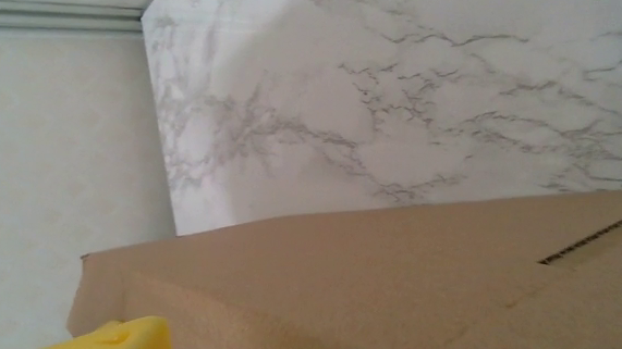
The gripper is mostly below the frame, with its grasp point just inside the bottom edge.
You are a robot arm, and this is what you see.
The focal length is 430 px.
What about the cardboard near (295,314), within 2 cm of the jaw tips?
Yes
